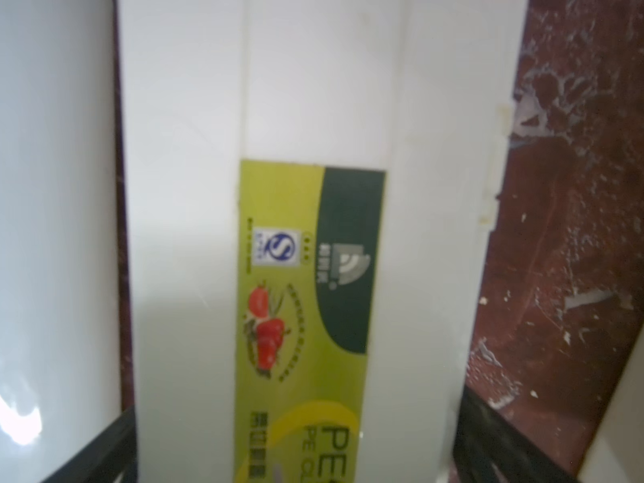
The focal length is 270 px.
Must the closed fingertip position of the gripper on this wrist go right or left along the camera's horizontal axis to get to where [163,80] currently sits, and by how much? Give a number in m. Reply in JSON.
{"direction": "left", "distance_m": 0.027}

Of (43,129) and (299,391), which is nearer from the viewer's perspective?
(299,391)

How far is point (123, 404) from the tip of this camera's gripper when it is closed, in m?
0.13

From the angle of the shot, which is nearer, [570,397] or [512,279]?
[512,279]

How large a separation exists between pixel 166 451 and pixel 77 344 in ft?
0.40

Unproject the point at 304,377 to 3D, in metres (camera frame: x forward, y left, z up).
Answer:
(0.065, 0.005, -0.030)

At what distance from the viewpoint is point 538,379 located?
0.19 metres

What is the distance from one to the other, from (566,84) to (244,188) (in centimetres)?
19.5

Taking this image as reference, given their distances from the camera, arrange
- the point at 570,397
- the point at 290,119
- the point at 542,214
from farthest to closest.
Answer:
the point at 570,397, the point at 542,214, the point at 290,119

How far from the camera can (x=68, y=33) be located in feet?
0.38

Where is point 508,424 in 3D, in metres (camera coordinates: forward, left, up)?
(0.075, -0.049, -0.045)

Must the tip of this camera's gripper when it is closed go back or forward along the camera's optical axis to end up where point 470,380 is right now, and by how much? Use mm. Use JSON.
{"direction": "forward", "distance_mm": 84}

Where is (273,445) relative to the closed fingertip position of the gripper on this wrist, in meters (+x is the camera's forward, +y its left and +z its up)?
(-0.029, 0.008, 0.002)

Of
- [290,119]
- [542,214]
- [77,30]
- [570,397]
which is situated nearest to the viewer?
[290,119]

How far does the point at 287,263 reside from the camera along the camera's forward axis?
0.198 feet

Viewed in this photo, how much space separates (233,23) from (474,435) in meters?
0.11

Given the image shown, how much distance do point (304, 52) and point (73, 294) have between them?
16.2cm

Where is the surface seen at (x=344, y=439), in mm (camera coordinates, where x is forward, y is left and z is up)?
(70, -5, -47)

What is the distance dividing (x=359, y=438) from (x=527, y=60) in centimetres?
18.9

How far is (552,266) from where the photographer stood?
0.571 ft

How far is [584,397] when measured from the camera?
19.4 cm

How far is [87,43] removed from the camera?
0.384 feet

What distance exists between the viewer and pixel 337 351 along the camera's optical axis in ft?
0.22

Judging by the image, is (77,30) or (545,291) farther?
(545,291)

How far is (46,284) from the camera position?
5.20 inches

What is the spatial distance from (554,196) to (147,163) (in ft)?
0.68

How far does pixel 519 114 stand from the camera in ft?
0.51
